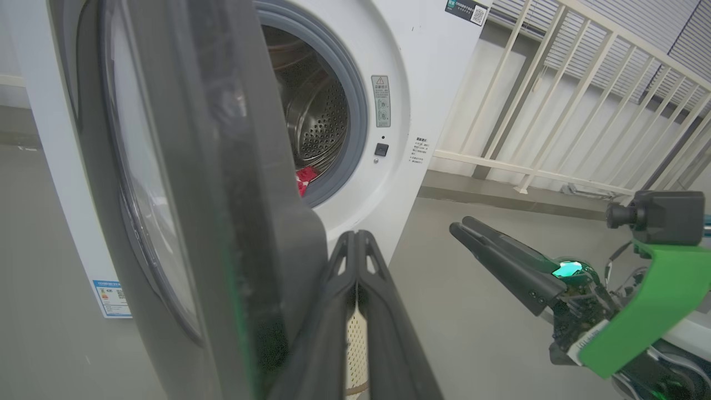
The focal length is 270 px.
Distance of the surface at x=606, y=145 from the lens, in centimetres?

Close to 158.7 cm.

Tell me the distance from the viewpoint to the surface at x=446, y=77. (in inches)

Its depth is about 16.3 in.

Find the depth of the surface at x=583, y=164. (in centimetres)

It's 164.3 cm away.

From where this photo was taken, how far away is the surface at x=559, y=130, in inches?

Around 57.5 in.

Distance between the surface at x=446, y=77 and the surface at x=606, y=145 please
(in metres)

Straight line: 1.828 m.

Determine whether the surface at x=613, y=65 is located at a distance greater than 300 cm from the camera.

No.

